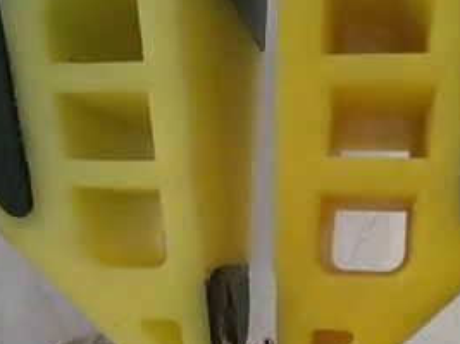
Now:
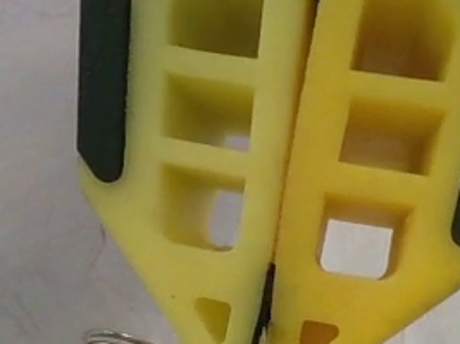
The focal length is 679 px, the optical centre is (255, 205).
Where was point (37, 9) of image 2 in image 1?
hidden
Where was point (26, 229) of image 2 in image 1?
hidden
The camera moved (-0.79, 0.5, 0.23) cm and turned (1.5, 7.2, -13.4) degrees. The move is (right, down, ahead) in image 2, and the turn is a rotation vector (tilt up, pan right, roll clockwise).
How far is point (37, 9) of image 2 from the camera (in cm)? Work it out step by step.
Same point in image 1: hidden, so can't triangulate
Depth by eye ≈ 42.7 cm
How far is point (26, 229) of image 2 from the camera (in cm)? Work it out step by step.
Same point in image 1: hidden, so can't triangulate
Depth by eye ≈ 33.0 cm
